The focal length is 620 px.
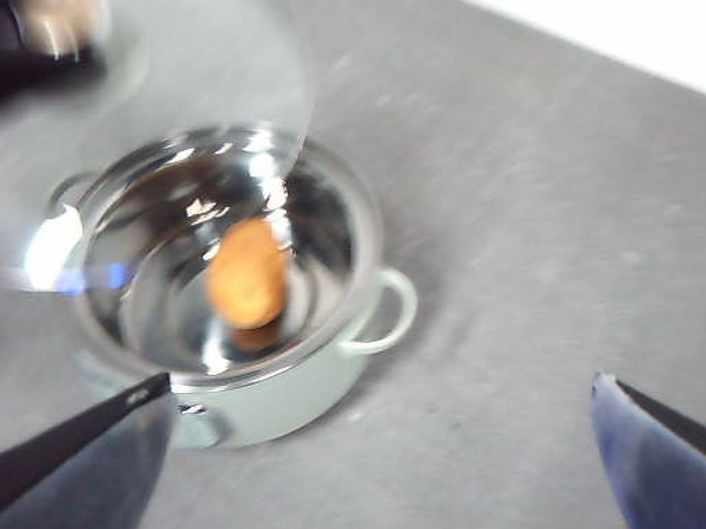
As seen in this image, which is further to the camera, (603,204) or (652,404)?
(603,204)

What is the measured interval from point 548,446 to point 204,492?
0.283 meters

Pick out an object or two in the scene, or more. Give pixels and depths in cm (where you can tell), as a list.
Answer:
- lid (141, 103)
- orange-brown potato (248, 274): 49.1 cm
- pot (280, 401): 45.4 cm

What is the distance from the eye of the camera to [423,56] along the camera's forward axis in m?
0.781

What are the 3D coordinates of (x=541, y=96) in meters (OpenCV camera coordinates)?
(0.225, -0.201, 0.740)

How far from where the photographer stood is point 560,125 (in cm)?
71.4

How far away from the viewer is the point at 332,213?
1.705 feet

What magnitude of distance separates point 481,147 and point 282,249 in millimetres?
292

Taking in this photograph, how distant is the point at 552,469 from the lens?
0.509 meters

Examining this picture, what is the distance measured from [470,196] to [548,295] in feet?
0.451

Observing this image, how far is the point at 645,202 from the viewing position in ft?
2.143

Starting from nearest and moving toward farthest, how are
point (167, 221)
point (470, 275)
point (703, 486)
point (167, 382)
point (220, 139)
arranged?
1. point (703, 486)
2. point (167, 382)
3. point (220, 139)
4. point (167, 221)
5. point (470, 275)

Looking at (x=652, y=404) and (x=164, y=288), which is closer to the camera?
(x=652, y=404)

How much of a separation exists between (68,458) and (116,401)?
0.020 meters

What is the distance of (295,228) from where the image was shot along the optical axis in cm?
55.4

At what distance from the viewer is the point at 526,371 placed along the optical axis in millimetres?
555

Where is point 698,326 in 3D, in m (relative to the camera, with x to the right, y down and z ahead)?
(0.324, 0.059, 0.574)

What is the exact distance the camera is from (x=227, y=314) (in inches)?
19.79
